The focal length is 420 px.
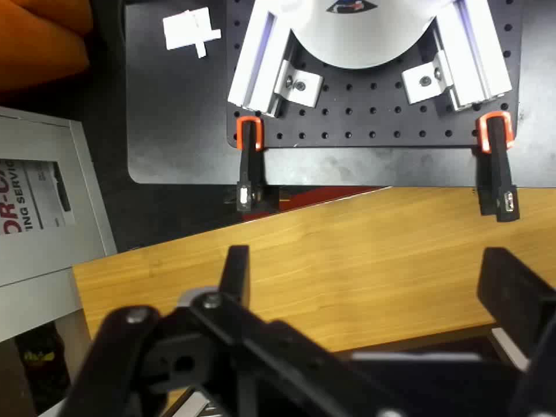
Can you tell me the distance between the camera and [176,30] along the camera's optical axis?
1.571 feet

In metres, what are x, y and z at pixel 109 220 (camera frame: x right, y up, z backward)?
(-0.595, -0.042, -1.519)

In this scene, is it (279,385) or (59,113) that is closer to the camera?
(279,385)

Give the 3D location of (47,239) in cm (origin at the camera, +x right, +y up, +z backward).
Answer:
(-66.7, -9.0, -124.6)

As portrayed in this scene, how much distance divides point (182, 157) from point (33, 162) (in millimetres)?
1084

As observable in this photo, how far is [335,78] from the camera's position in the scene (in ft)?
1.343

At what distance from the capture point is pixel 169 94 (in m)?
0.489

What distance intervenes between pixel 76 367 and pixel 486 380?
1.462m

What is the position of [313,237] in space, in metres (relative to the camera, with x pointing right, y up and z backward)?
(0.077, -0.063, -0.909)

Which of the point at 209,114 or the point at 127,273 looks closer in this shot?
the point at 209,114

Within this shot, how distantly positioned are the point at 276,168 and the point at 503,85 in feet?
0.714

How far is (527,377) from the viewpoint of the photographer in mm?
77

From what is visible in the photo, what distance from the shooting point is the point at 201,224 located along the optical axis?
141.9cm

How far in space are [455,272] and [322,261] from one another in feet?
0.869

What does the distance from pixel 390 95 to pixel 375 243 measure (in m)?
0.516

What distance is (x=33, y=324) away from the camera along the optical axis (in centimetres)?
110.3

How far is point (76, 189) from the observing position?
1.444m

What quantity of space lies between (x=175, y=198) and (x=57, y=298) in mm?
460

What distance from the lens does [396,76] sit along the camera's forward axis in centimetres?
39.4

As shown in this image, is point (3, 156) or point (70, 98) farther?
point (70, 98)

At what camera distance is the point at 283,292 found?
93.5 cm

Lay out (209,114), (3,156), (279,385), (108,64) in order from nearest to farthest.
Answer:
1. (279,385)
2. (209,114)
3. (3,156)
4. (108,64)

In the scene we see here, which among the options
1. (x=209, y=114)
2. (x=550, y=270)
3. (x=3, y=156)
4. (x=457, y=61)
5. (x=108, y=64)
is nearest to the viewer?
(x=457, y=61)
